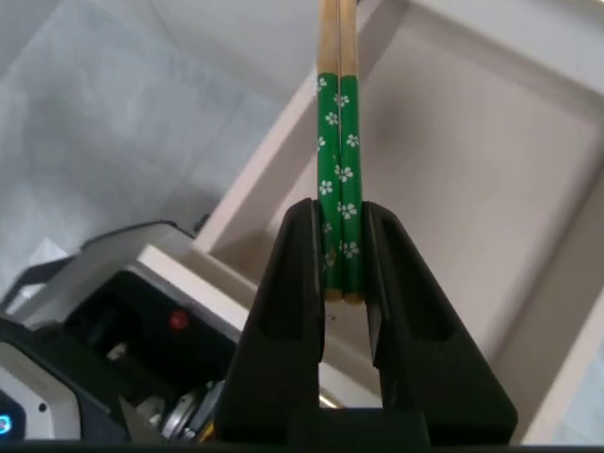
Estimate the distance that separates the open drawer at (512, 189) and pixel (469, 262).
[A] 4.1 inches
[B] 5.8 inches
A
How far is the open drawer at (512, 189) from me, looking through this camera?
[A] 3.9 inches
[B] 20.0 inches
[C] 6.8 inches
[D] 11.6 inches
B
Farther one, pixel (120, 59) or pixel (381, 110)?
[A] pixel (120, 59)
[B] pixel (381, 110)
A
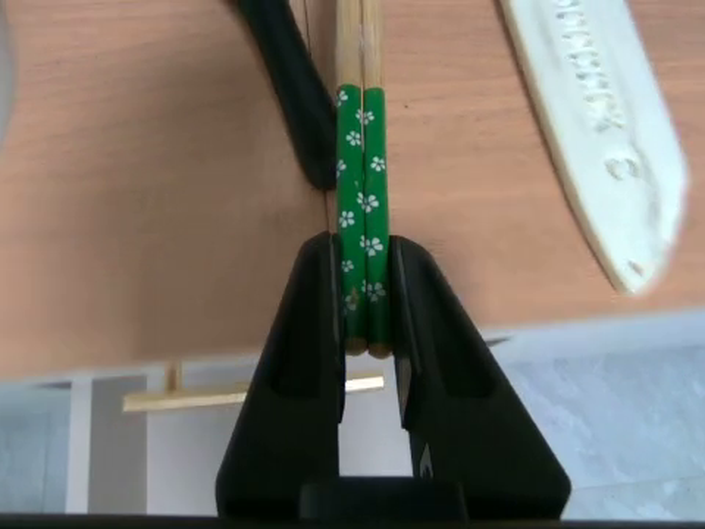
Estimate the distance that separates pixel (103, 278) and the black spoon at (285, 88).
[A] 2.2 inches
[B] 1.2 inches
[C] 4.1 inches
C
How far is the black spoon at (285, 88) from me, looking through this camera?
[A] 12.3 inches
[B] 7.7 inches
B
